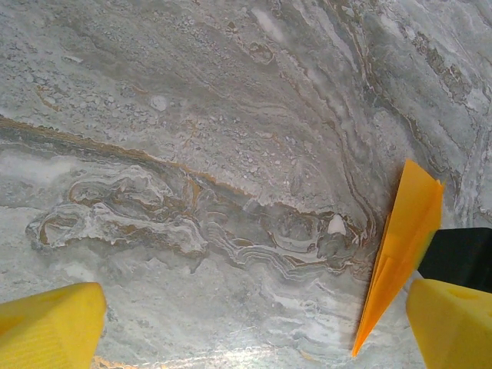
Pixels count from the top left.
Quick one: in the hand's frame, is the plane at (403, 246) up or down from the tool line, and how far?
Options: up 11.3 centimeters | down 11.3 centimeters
down 11.3 centimeters
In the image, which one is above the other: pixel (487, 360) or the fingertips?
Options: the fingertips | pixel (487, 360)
the fingertips
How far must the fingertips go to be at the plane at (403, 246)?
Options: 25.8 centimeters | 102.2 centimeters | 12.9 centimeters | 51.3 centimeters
25.8 centimeters
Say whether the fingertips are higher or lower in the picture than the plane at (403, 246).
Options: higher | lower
lower
